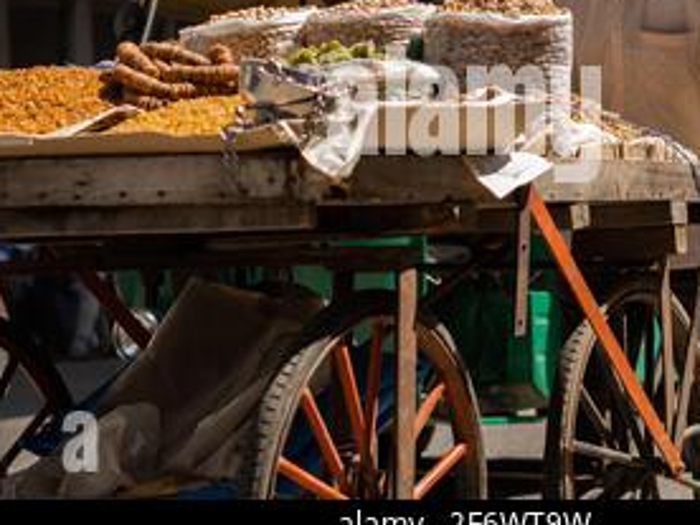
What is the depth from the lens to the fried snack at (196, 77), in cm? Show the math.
Edges: (163, 79), (240, 78)
Physical size across the view ≈ 17.5 cm
Size in the image = √((240 − 163)² + (79 − 78)²) = 77 px
Focal length ≈ 2270 px
Distance from the camera = focal length × physical size / size in the image = 2270 × 17.5 / 77 = 515.9 cm
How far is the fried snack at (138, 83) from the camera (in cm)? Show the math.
Edges: (109, 76), (162, 92)
Physical size across the view ≈ 12.4 cm
Size in the image = √((162 − 109)² + (92 − 76)²) = 55 px
Distance from the camera = focal length × physical size / size in the image = 2270 × 12.4 / 55 = 511.8 cm
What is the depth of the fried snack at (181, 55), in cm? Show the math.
Edges: (143, 50), (208, 56)
Physical size across the view ≈ 15.1 cm
Size in the image = √((208 − 143)² + (56 − 50)²) = 65 px
Distance from the camera = focal length × physical size / size in the image = 2270 × 15.1 / 65 = 527.3 cm
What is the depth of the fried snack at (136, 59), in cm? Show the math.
Edges: (114, 58), (159, 70)
Physical size across the view ≈ 10.8 cm
Size in the image = √((159 − 114)² + (70 − 58)²) = 47 px
Distance from the camera = focal length × physical size / size in the image = 2270 × 10.8 / 47 = 521.6 cm
